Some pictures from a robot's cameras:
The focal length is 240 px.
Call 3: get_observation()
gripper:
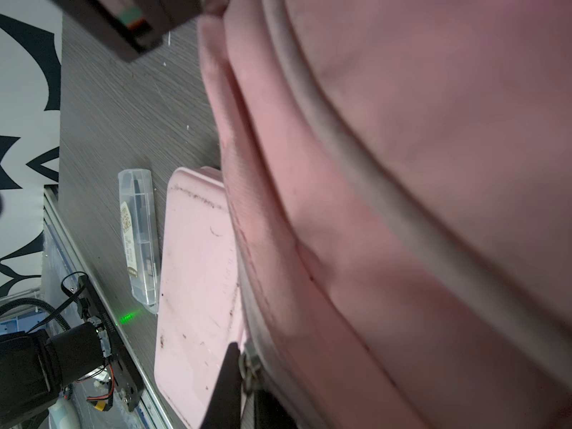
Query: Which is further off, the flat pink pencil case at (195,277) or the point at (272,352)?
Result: The flat pink pencil case at (195,277).
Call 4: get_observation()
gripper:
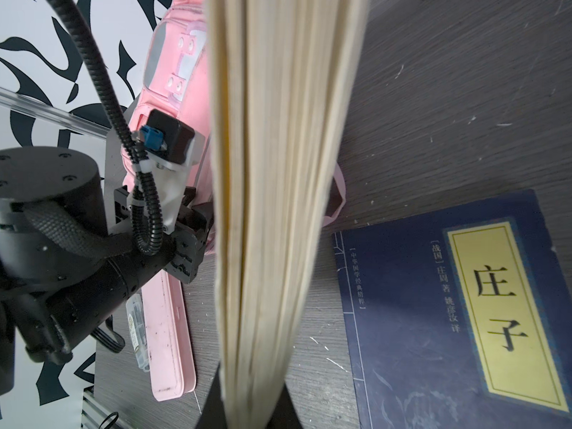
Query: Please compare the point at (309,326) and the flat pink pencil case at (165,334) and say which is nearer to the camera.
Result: The point at (309,326).
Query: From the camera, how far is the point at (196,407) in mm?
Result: 325 millimetres.
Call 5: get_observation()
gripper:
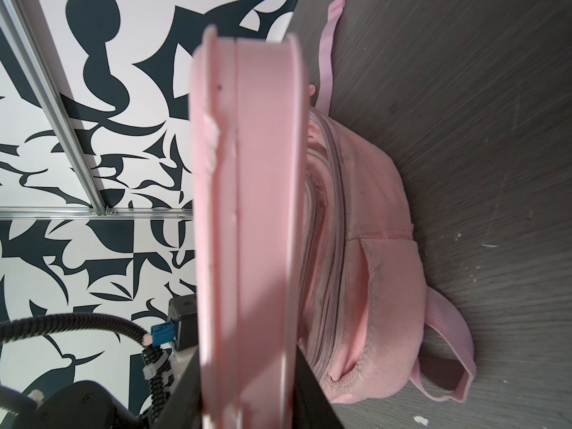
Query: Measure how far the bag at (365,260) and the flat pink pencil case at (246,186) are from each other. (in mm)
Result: 167 millimetres.
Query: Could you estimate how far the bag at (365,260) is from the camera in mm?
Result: 199 millimetres.
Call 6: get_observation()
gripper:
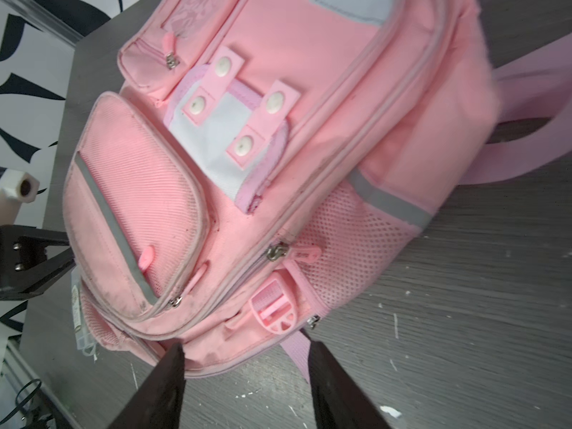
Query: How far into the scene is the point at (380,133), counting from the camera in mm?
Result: 155 millimetres.
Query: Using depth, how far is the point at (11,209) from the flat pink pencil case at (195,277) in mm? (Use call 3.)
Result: 533 millimetres.
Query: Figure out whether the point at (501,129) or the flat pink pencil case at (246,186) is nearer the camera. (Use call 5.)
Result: The flat pink pencil case at (246,186).
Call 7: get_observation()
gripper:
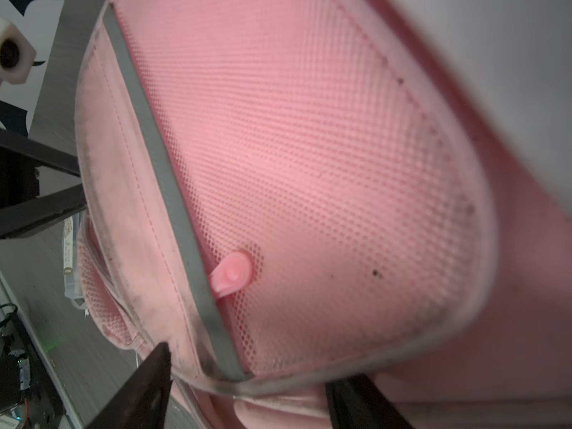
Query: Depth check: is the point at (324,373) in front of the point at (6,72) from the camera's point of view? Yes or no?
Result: Yes.
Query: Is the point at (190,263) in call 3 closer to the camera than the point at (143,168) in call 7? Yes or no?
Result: No.
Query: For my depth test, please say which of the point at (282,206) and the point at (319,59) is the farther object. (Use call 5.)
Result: The point at (319,59).
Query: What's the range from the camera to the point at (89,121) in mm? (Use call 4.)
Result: 697 millimetres.
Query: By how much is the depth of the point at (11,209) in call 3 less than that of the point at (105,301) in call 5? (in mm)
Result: 332 millimetres.
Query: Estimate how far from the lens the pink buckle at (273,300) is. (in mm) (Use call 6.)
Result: 180 millimetres.
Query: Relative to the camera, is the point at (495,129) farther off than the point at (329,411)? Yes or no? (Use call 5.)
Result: Yes.
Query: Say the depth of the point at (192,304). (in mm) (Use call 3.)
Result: 162 millimetres.
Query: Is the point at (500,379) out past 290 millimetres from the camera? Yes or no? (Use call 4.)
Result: No.
